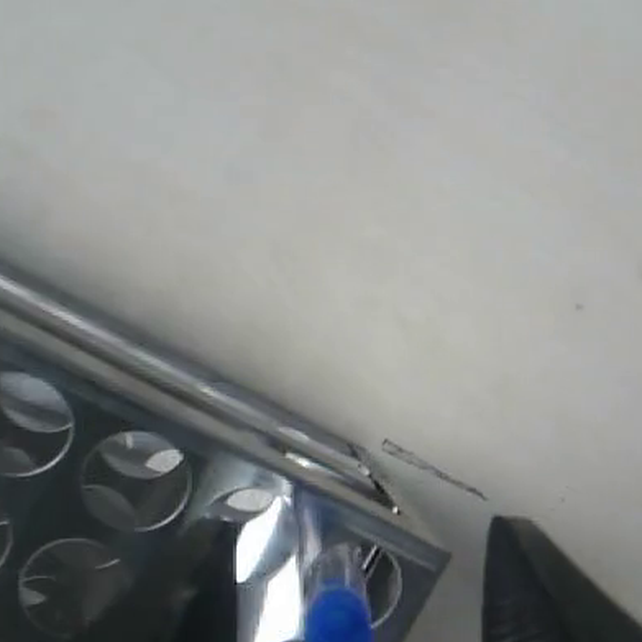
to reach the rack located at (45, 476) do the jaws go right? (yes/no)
no

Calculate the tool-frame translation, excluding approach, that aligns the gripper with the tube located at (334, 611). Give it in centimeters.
left: 0.6, down: 2.2

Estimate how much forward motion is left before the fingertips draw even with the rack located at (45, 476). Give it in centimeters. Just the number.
4.4

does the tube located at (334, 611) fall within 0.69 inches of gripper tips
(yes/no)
no

